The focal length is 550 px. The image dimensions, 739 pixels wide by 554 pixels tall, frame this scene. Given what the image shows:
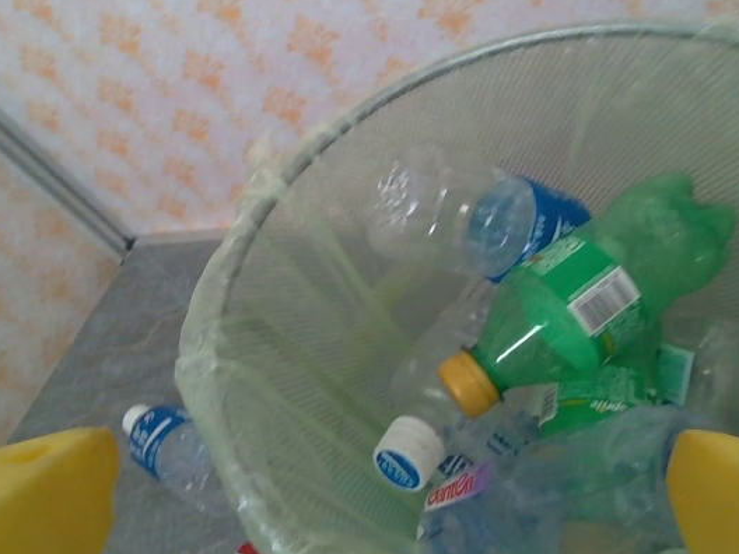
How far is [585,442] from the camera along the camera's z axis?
18.4 cm

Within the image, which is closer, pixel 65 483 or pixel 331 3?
pixel 65 483

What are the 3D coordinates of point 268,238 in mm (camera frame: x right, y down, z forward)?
(-50, -19, 271)

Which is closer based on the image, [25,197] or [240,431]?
[240,431]

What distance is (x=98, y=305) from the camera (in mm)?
806

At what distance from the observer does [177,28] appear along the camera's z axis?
55.5cm

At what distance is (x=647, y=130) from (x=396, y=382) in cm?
18.9

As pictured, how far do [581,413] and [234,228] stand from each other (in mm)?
192

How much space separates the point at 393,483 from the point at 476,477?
54 millimetres

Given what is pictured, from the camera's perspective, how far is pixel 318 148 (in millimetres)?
284

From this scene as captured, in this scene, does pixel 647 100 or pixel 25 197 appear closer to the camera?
pixel 647 100

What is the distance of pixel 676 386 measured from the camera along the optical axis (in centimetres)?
27.7

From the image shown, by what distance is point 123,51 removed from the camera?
600 millimetres

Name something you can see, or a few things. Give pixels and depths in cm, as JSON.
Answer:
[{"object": "bin", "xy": [240, 340], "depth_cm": 23.6}, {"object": "green bottle", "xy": [585, 312], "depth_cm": 24.2}]

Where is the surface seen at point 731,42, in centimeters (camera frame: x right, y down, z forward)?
(14.9, -9.6, 21.2)

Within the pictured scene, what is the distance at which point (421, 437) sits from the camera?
10.65 inches

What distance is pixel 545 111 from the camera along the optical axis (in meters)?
0.291

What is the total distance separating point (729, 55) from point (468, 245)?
5.66 inches
